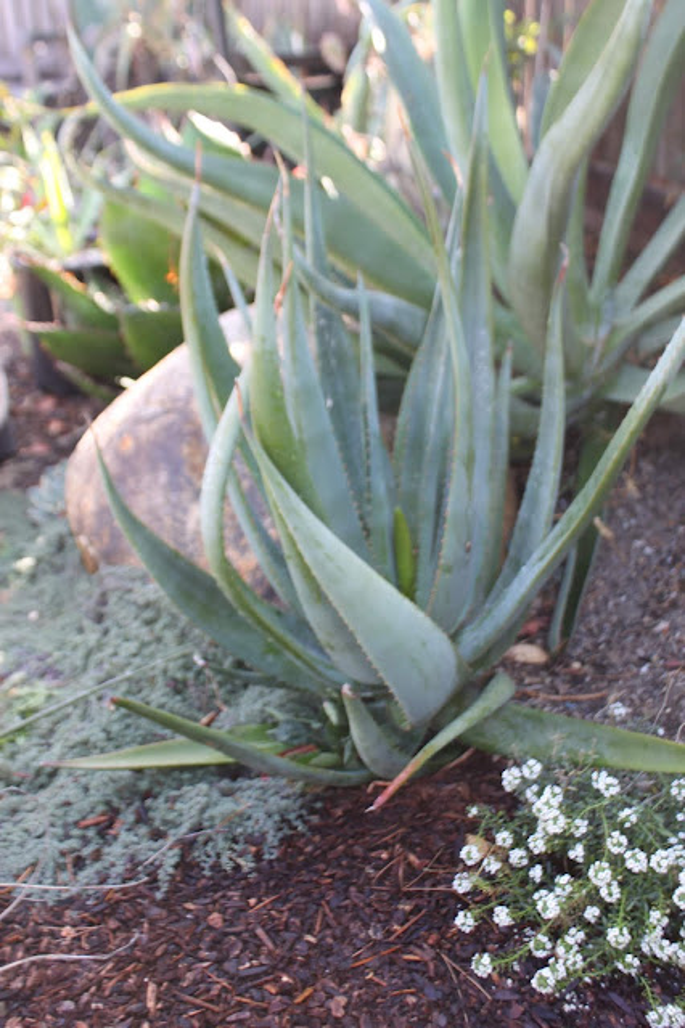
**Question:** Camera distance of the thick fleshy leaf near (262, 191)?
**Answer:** 57.3 inches

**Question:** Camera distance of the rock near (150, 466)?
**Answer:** 63.6 inches

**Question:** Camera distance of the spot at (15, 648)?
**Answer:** 60.1 inches

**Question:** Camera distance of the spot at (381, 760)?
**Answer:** 48.0 inches

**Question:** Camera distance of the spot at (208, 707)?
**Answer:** 55.3 inches

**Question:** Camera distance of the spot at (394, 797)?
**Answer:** 50.3 inches

